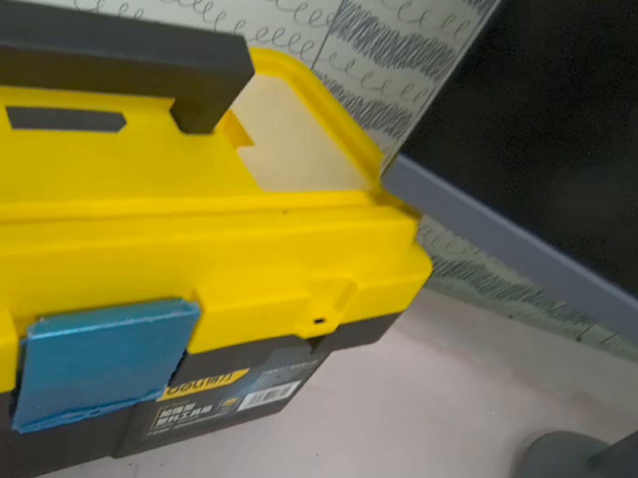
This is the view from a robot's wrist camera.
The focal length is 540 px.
Next, the distance between the spot at pixel <91, 462> and the spot at pixel <591, 69>. (Unit: metres) Leave out the unit. 0.297
How far back from the lens is the spot at pixel <117, 173>? (Unit: metres) Leave out the unit. 0.195
which is deeper the spot at pixel <156, 183> or the spot at pixel <91, 462> spot at pixel <91, 462>
Checking: how far is the spot at pixel <117, 173> from the spot at pixel <156, 183>? (Unit: metres) Leave out the unit. 0.015
Given 0.1 meters, is the spot at pixel <591, 69> nearer the camera than that? (Y/N) N
Guess how far the spot at pixel <307, 398> is from the lens. (Unit: metres) Leave out the unit. 0.403
